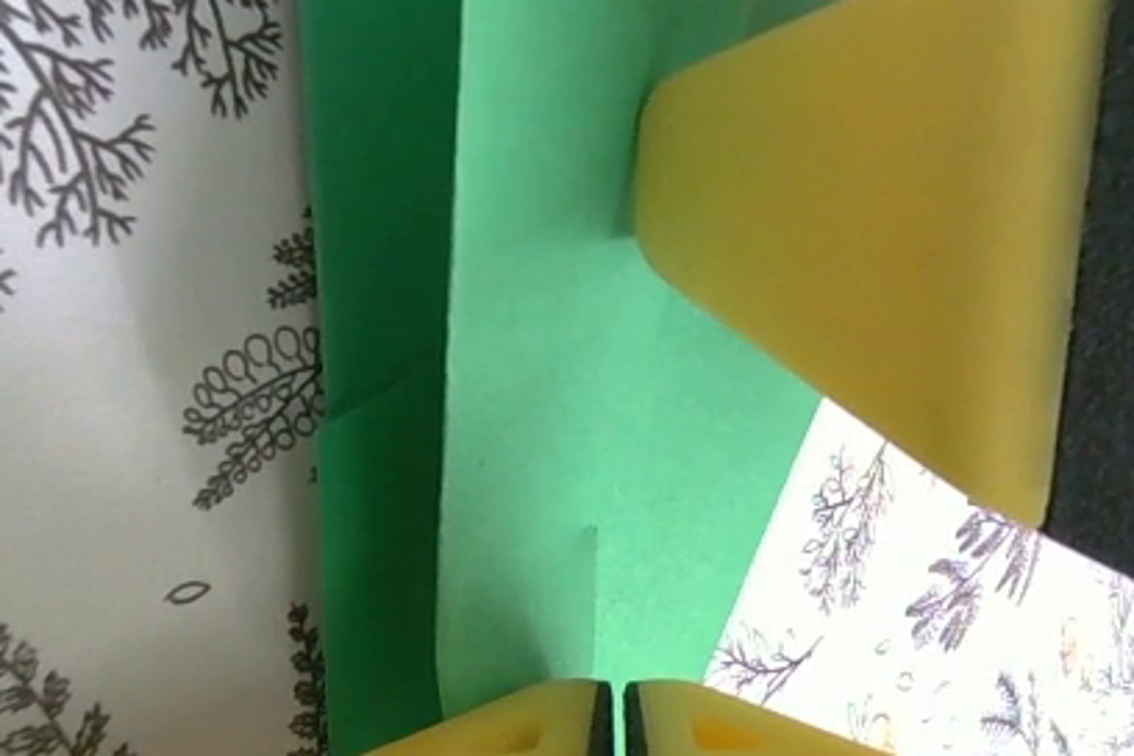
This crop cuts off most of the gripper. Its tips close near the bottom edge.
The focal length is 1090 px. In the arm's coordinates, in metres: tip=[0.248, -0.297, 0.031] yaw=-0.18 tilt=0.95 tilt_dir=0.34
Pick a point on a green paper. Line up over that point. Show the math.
Green paper: at (590, 276)
Going straight down, the gripper lands at: (521, 695)
Offset right in the picture: about 0.004 m
Offset up in the picture: about 0.039 m
Picture right, in the arm's axes = (cos(yaw), sin(yaw)) = (cos(-0.18), sin(-0.18)) = (0.984, -0.179)
Picture up, in the arm's axes = (-sin(yaw), cos(yaw)) = (0.179, 0.984)
Move = offset right * picture right + offset up * picture up = 0.004 * (0.984, -0.179) + 0.039 * (0.179, 0.984) = (0.011, 0.038) m
Target = tip + move = (0.248, -0.297) + (0.011, 0.038) = (0.259, -0.259) m
Distance to move = sqrt(0.011^2 + 0.038^2) = 0.040 m
Lined up to begin with (within 0.02 m)? 0.040 >= 0.02, so no
